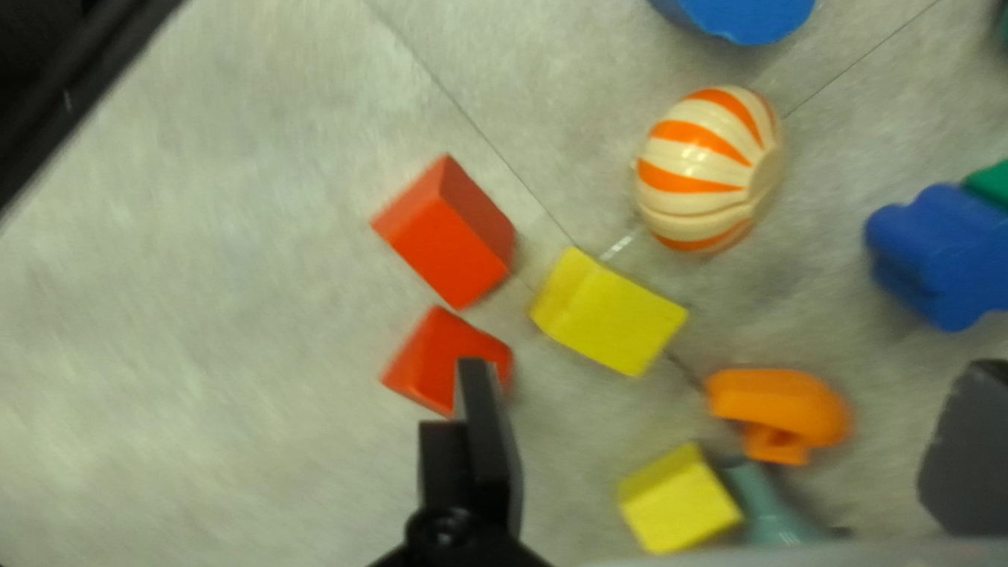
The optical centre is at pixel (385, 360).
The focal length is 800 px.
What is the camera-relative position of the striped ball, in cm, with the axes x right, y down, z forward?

[10.1, -6.2, 25.0]

